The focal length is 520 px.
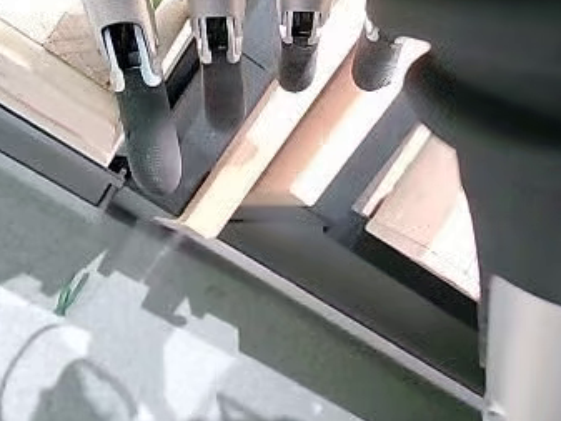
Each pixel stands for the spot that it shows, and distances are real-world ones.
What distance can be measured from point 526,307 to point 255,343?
24.54 inches

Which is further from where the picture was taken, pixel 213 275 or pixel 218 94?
pixel 213 275

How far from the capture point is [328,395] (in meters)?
0.691

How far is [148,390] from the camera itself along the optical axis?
1.941 feet

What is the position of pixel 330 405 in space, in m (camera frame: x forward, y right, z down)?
(0.688, 0.064, 0.255)

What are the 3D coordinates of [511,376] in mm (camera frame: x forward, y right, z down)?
(75, 32, 23)

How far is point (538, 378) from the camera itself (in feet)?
0.233

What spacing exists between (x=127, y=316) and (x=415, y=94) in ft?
1.932

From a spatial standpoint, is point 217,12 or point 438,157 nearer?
point 217,12

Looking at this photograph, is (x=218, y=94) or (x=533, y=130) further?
(x=218, y=94)

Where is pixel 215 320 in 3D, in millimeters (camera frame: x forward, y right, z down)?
(651, -82, 139)

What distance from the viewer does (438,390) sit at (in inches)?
30.40

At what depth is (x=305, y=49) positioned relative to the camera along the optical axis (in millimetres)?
156

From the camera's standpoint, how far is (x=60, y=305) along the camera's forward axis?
574 millimetres

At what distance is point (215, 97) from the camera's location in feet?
0.526

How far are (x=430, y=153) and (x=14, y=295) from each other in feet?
1.589

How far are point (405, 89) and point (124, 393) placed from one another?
1.933ft

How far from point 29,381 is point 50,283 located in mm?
104

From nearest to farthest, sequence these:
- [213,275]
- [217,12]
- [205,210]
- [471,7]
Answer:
[471,7]
[217,12]
[205,210]
[213,275]

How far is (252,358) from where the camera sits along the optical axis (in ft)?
2.158

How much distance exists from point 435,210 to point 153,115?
0.159m

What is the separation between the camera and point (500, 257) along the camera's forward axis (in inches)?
2.62

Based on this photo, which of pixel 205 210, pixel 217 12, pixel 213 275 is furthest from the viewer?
pixel 213 275
